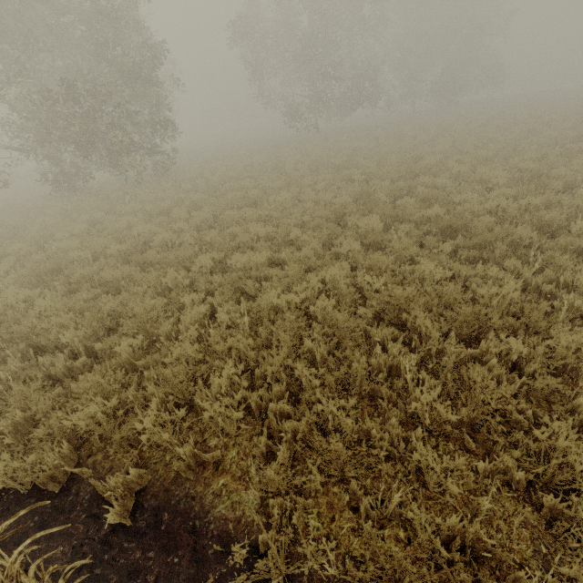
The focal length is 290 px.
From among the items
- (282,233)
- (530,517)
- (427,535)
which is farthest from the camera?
(282,233)

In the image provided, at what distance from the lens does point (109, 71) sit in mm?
14125

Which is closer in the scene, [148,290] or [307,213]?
[148,290]

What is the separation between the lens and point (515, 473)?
2.74 meters

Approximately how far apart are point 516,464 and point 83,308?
25.3 feet

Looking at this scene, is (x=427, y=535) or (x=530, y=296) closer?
(x=427, y=535)

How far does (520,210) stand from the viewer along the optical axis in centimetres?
706

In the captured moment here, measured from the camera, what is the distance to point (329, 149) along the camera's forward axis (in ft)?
70.0

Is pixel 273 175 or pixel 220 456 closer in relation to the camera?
pixel 220 456

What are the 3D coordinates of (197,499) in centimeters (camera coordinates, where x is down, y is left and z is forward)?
(224, 101, 313)

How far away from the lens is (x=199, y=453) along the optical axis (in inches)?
132

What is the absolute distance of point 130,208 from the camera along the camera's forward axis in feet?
42.4

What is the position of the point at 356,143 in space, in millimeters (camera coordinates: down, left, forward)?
(-10799, -4752, 21266)

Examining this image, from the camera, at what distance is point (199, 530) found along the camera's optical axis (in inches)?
114

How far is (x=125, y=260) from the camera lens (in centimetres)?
881

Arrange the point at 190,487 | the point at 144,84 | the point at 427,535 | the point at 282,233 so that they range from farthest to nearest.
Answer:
1. the point at 144,84
2. the point at 282,233
3. the point at 190,487
4. the point at 427,535

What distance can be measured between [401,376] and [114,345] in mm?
4645

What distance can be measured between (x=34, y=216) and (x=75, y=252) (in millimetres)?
9007

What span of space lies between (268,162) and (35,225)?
505 inches

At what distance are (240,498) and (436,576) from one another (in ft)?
6.16
